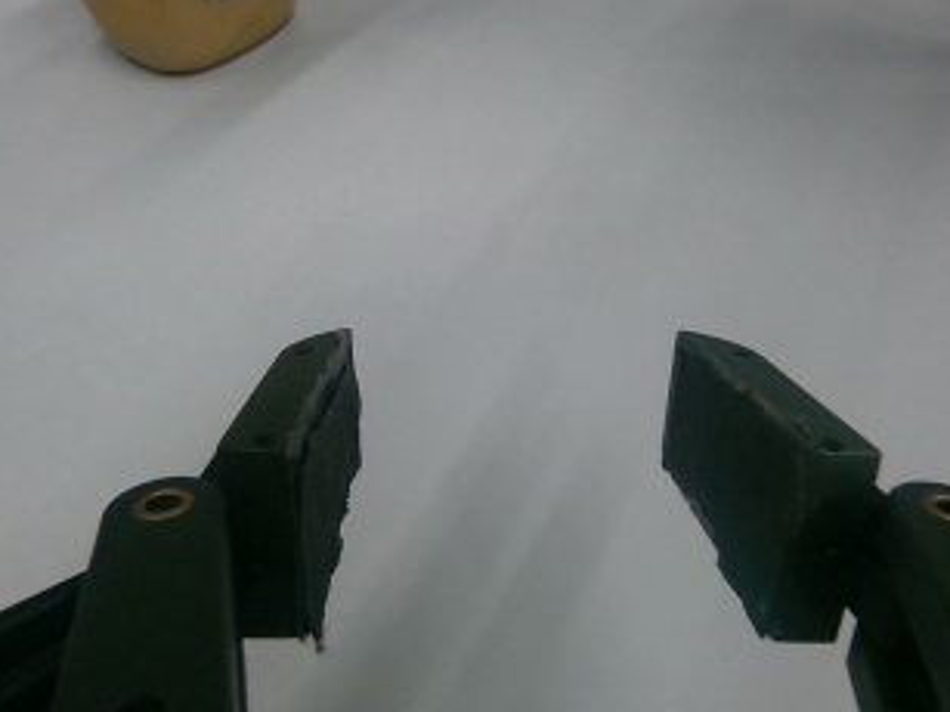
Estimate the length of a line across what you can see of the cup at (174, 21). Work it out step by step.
Real size ≈ 7.5 cm
Edges: (97, 21), (289, 21)
Apparent size = 289 - 97 = 192 px
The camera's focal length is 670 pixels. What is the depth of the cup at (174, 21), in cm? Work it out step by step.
Depth = focal length × real size / apparent size = 670 × 7.5 / 192 = 26.2 cm
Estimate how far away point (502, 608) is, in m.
0.17
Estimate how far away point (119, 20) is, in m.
0.26
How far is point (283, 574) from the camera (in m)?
0.07
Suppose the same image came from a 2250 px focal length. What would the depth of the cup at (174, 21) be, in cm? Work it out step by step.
Depth = focal length × real size / apparent size = 2250 × 7.5 / 192 = 87.9 cm
